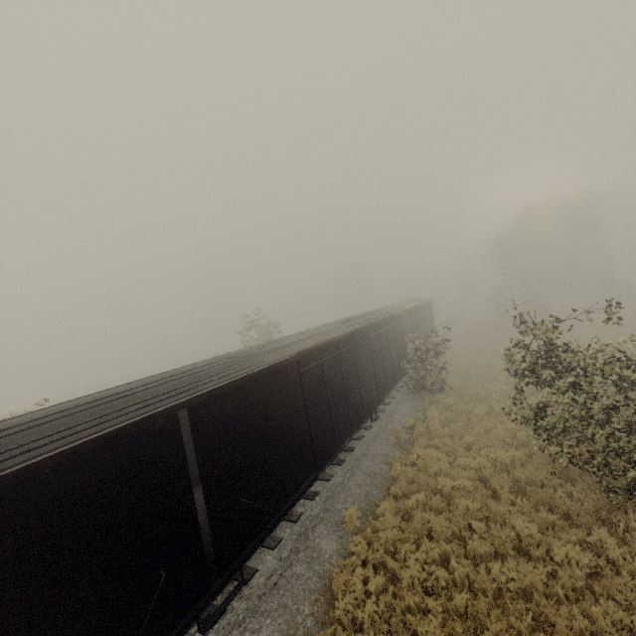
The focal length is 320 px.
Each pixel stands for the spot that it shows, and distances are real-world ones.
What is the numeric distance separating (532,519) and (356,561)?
4705 mm

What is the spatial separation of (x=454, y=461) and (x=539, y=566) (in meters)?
5.54

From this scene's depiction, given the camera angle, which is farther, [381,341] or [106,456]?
[381,341]

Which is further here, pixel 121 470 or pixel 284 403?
pixel 284 403

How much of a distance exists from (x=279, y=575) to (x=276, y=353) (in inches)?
210

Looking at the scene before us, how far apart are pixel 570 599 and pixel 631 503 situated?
406 cm

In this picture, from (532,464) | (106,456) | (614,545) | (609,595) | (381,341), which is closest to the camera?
(106,456)

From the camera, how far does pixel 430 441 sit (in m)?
13.1

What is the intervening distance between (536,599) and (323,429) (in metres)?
5.95

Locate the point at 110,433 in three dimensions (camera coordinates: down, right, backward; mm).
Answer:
(1678, -3003, -4609)

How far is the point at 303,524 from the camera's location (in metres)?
9.03

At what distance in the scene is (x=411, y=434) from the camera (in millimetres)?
14172

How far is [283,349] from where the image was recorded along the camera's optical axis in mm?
9469

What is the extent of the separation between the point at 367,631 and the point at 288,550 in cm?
268

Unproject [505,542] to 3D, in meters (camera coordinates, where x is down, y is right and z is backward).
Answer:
(5.49, 4.59, -7.79)

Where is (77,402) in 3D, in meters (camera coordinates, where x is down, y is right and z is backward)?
(1.55, -4.38, -5.79)

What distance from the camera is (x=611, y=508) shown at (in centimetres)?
809

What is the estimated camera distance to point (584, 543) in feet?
25.2

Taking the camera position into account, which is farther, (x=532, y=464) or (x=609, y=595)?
(x=532, y=464)

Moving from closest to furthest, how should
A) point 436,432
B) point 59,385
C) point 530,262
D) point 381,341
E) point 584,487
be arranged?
point 584,487
point 436,432
point 381,341
point 530,262
point 59,385

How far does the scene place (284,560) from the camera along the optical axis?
7.90 meters

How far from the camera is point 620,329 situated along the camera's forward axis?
25.6 m
